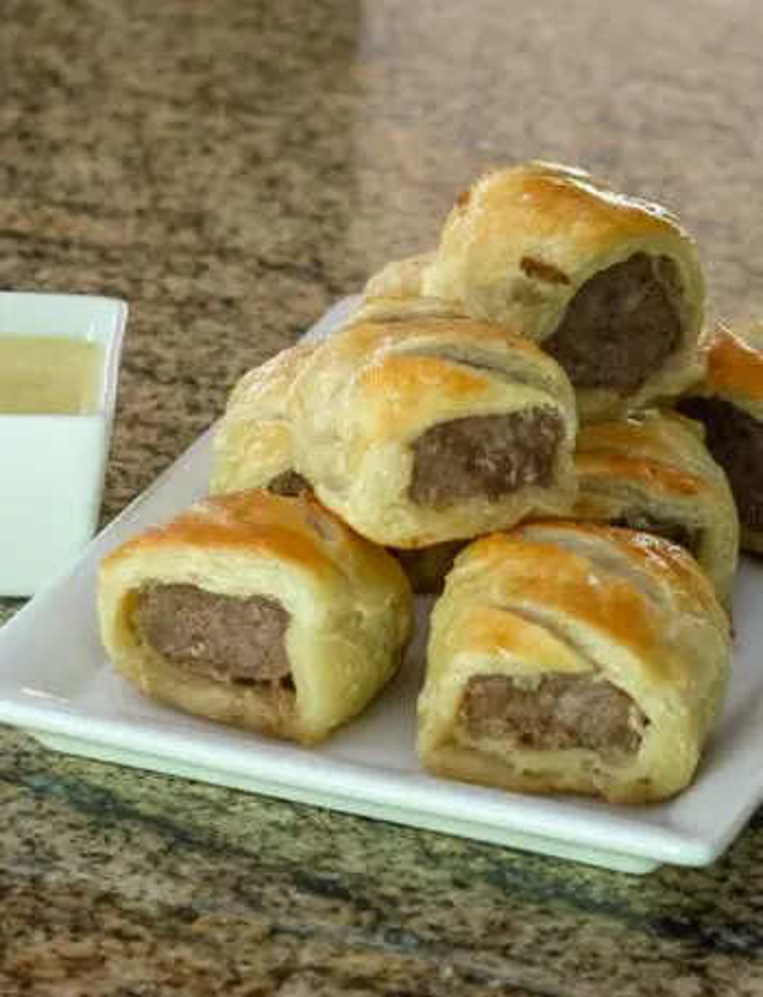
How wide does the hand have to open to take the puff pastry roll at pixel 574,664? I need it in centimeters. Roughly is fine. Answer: 5 cm.
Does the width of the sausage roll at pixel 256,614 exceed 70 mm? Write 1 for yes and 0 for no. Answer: 0
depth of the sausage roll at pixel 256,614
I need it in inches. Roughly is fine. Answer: 23 in.
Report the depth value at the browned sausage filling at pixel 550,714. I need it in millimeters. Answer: 568 mm.
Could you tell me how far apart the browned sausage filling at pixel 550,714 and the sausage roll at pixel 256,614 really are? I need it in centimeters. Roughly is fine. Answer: 5 cm.
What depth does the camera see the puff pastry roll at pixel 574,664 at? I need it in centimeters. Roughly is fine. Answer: 56 cm.
